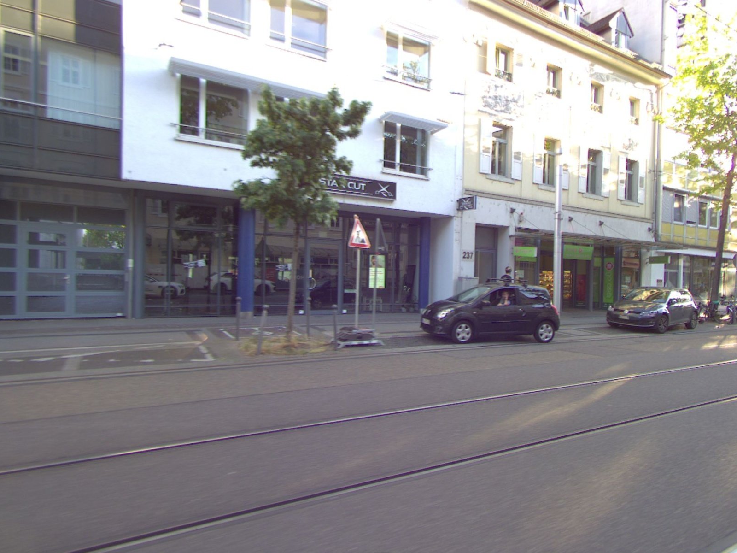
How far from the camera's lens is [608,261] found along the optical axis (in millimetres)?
22277

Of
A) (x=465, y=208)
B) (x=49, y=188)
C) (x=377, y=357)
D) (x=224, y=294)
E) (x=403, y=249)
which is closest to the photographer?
(x=377, y=357)

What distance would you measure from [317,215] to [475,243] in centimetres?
1048

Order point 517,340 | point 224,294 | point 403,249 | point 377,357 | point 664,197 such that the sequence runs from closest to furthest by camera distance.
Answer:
point 377,357 < point 517,340 < point 224,294 < point 403,249 < point 664,197

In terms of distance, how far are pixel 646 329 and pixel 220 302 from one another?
13637mm

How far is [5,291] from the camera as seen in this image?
469 inches

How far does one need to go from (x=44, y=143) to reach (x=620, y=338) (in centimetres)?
1515

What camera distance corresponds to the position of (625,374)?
7008mm

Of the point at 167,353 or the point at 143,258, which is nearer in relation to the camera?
the point at 167,353

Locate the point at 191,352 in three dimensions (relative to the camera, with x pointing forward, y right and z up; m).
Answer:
(8.61, -3.30, -1.36)

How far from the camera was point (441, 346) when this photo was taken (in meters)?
9.99

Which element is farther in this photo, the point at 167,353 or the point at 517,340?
the point at 517,340

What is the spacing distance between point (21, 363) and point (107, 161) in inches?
244

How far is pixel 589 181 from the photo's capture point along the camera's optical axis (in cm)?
2154

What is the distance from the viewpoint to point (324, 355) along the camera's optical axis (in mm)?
8693

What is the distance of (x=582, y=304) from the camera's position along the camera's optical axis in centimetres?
2214

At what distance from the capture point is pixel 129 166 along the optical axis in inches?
464

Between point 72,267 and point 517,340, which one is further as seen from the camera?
point 72,267

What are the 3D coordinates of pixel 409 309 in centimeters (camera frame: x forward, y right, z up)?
(1717, 157, -121)

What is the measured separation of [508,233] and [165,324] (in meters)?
12.9

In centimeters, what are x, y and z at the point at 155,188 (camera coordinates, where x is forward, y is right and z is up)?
(1334, -611, 243)

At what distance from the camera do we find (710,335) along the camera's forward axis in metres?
12.6

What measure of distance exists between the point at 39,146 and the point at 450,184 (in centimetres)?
1228
